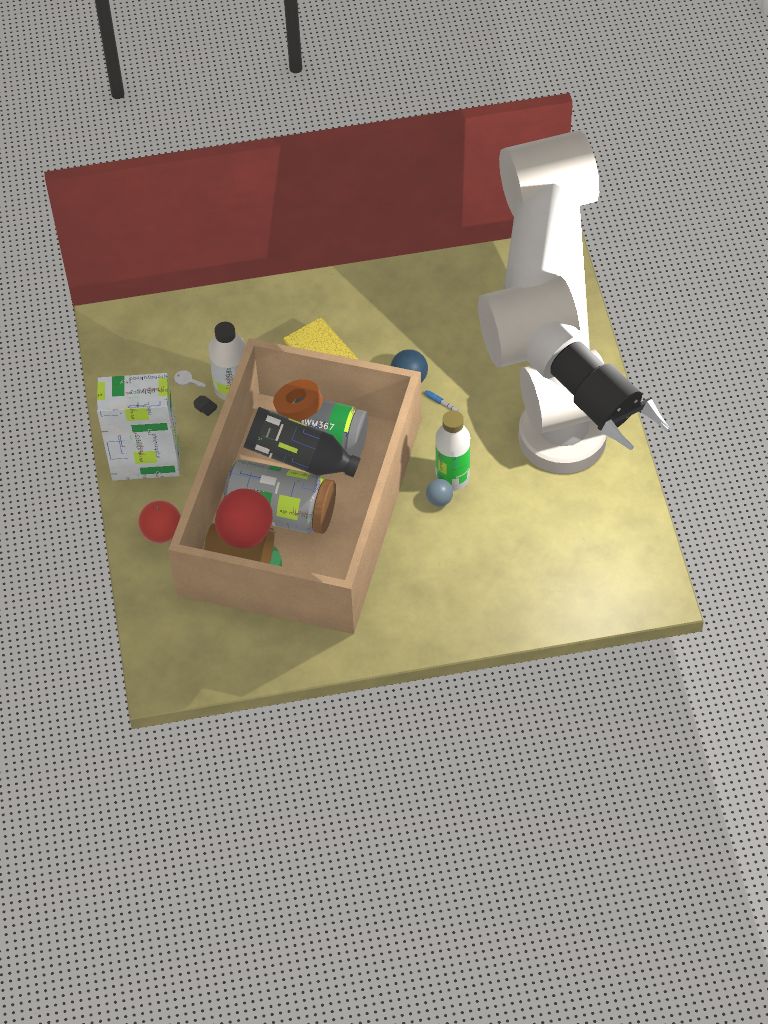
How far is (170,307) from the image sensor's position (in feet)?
11.074

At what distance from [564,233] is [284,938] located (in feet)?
4.305

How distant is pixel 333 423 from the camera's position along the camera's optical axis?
10.315ft

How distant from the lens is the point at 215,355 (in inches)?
125.73

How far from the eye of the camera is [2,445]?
4086 mm

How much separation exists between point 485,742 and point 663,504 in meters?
0.732

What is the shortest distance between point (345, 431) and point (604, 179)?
1.488 meters

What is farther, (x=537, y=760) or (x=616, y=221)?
(x=616, y=221)

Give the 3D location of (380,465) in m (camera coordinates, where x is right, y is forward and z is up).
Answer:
(-0.005, 3.197, 0.068)

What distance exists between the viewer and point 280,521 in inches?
121.66

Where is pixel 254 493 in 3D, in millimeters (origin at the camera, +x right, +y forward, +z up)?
(-178, 2997, 25)

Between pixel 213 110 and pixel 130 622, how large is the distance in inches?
70.81

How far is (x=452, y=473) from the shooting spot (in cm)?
313.5

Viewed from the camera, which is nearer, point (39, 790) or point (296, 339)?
point (296, 339)

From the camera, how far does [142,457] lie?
3152mm

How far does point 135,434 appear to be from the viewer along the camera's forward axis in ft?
10.184

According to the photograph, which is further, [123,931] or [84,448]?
[84,448]
